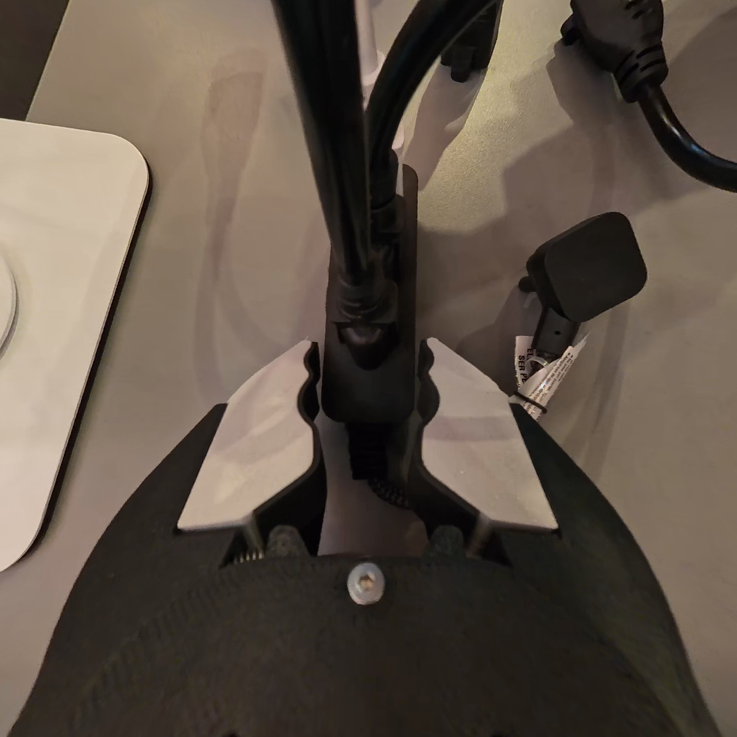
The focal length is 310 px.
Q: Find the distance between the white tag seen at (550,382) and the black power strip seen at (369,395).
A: 74 mm
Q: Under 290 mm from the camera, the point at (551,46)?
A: yes
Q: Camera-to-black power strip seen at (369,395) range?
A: 120 mm
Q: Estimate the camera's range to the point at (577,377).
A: 151 mm
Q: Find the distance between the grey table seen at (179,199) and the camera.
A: 168 mm
